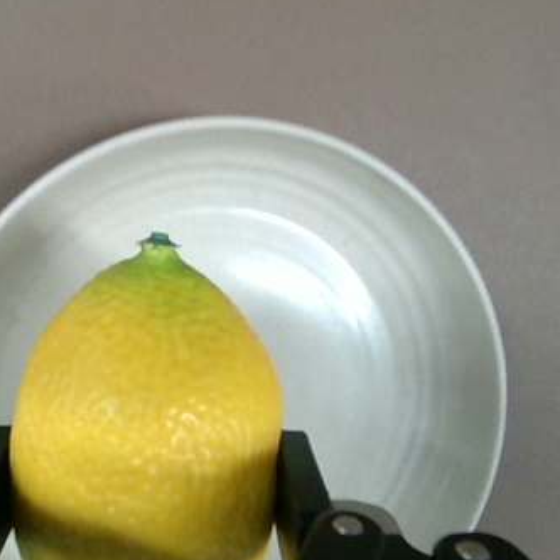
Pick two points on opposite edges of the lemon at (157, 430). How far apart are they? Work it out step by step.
Real size: about 5.6 cm
Edges: (10, 430), (280, 430)
Size in pixels = 280 - 10 = 270 px
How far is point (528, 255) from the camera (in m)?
0.251
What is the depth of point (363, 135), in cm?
23.8
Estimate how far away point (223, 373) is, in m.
0.130
